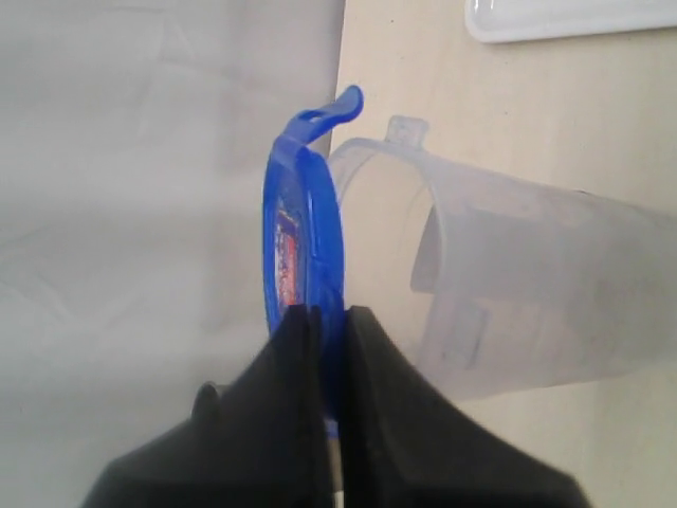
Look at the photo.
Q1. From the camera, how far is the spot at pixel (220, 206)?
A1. 50.6 cm

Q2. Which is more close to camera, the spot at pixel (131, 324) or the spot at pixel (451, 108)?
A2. The spot at pixel (451, 108)

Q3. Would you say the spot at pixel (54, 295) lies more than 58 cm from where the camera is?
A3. No

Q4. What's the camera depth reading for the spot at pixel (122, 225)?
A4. 46.8 cm

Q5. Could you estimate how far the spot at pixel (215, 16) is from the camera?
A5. 48.9 cm

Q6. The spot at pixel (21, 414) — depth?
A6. 44.2 cm

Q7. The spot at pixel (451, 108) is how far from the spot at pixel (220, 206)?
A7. 24.3 cm

